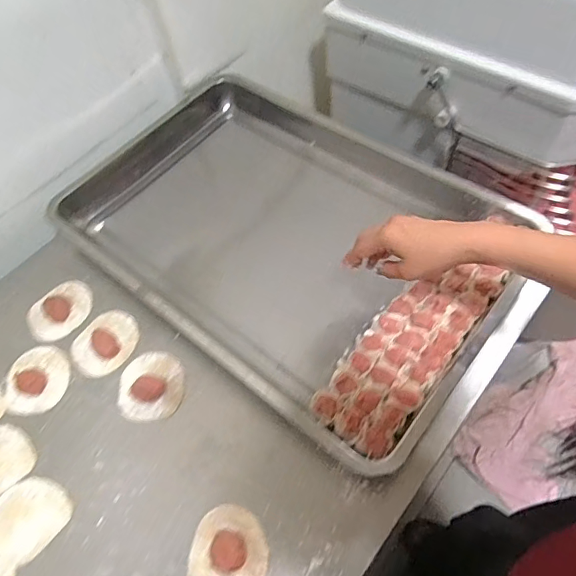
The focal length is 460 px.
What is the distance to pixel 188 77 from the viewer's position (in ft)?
2.48

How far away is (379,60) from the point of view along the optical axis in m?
0.80

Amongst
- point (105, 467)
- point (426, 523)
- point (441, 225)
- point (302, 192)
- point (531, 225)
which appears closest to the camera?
point (441, 225)

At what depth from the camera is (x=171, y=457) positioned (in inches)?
20.02

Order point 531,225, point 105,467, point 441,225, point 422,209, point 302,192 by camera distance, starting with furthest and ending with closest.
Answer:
point 302,192, point 422,209, point 531,225, point 105,467, point 441,225

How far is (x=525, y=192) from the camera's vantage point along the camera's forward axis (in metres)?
0.76

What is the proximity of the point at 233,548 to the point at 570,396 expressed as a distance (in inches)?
43.84

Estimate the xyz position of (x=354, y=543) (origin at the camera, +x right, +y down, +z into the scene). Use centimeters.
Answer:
(6.5, 24.9, 45.2)

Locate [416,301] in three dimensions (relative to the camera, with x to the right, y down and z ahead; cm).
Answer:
(15.1, 1.6, 54.6)

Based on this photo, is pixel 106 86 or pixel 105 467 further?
pixel 106 86

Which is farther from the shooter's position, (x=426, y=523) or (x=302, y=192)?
(x=426, y=523)

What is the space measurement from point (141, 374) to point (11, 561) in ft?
0.72

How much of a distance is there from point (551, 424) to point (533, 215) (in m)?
0.84

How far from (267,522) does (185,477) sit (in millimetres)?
100

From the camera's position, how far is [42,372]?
573 millimetres

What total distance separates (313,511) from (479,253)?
0.988 ft

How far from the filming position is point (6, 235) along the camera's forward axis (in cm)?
66.8

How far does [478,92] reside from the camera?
706 mm

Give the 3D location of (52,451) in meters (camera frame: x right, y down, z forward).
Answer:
(-0.264, 0.184, 0.520)

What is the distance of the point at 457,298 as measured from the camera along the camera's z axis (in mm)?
540

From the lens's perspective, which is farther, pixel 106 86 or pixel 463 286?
pixel 106 86

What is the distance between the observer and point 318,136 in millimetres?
702

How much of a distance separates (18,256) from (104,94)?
0.27 m
